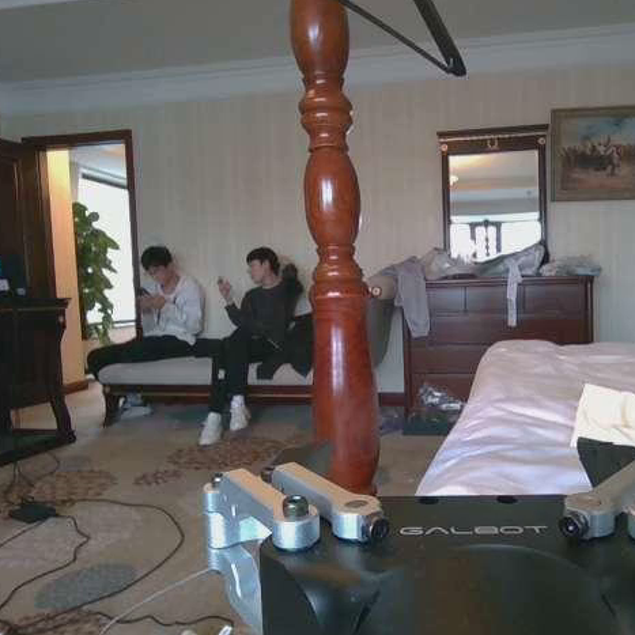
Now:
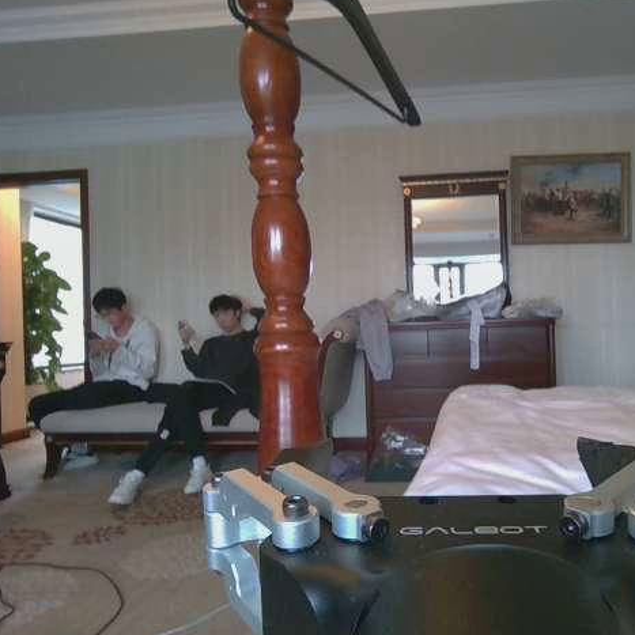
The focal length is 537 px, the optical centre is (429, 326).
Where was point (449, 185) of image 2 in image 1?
[487, 140]
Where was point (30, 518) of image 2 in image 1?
[95, 461]
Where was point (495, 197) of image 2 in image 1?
[535, 153]
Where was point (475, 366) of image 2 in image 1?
[512, 323]
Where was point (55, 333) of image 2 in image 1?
[106, 291]
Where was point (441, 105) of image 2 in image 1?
[482, 57]
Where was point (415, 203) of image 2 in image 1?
[453, 159]
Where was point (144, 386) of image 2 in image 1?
[191, 341]
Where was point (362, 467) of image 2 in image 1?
[400, 420]
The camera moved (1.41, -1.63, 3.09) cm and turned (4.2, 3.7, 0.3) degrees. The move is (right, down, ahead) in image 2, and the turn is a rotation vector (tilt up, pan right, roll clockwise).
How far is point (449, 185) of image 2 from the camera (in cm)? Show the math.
Same point in image 1: (487, 140)
Lens distortion: small
With the camera's turn undone = (487, 140) rotated by (-4.2, -3.7, -0.3) degrees = (450, 184)
Shift in x = 450 − 449 = 1 px, too small to triangulate
Estimated depth ≈ 369.8 cm
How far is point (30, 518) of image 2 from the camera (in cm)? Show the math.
Same point in image 1: (95, 461)
Lens distortion: small
With the camera's turn undone = (95, 461) rotated by (-4.2, -3.7, -0.3) degrees = (37, 513)
Shift in x = 37 − 30 = 7 px, too small to triangulate
Estimated depth ≈ 247.7 cm
